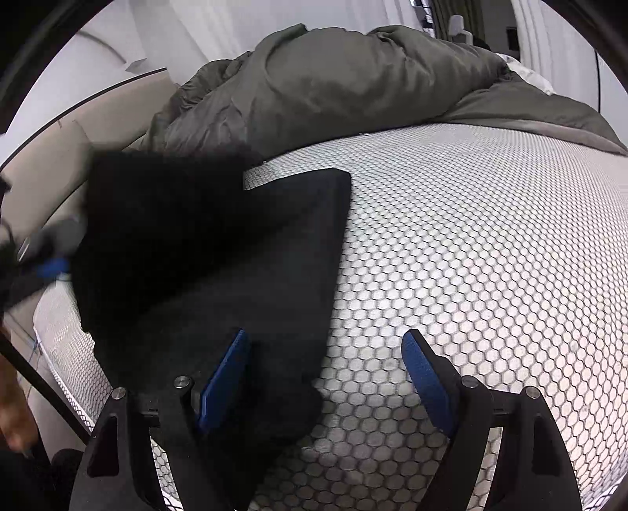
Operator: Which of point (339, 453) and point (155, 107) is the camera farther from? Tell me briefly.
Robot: Looks like point (155, 107).
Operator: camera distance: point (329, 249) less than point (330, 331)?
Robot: No
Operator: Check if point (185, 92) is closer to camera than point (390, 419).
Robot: No
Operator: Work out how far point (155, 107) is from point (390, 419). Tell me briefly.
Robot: Around 1931 millimeters, point to point.
